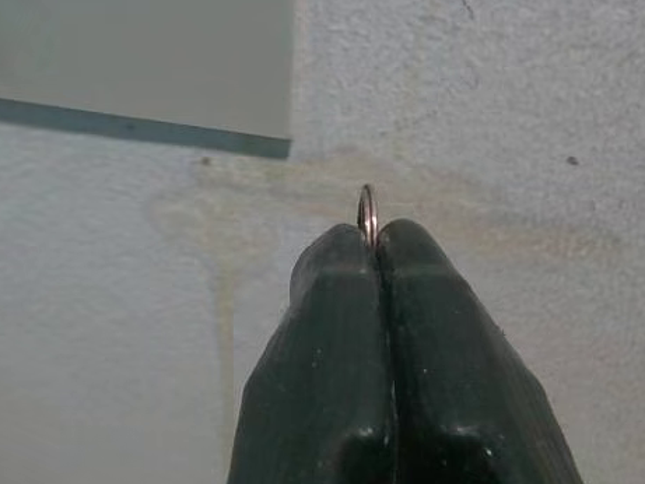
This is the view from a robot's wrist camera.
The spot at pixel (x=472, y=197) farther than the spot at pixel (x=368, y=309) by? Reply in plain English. The offset in depth of the spot at pixel (x=472, y=197) relative to the spot at pixel (x=368, y=309) is 11.9 cm.
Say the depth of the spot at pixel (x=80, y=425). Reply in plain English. The distance between the lens and the spot at pixel (x=80, y=425) is 29.6 cm.
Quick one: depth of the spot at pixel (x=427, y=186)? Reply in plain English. The z-distance from the camera to the spot at pixel (x=427, y=186) is 19.2 cm.
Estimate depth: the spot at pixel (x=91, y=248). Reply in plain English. The distance between the lens and the spot at pixel (x=91, y=248) is 23.7 cm.
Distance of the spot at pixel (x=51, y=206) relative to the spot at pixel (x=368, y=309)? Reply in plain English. The straight-line distance between the spot at pixel (x=368, y=309) and the spot at pixel (x=51, y=206) is 20.0 cm.
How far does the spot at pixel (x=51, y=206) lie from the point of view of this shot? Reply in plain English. Looking through the camera, the spot at pixel (x=51, y=206) is about 23.2 cm away.
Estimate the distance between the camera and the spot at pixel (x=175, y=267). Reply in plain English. The spot at pixel (x=175, y=267) is at a depth of 23.0 cm.
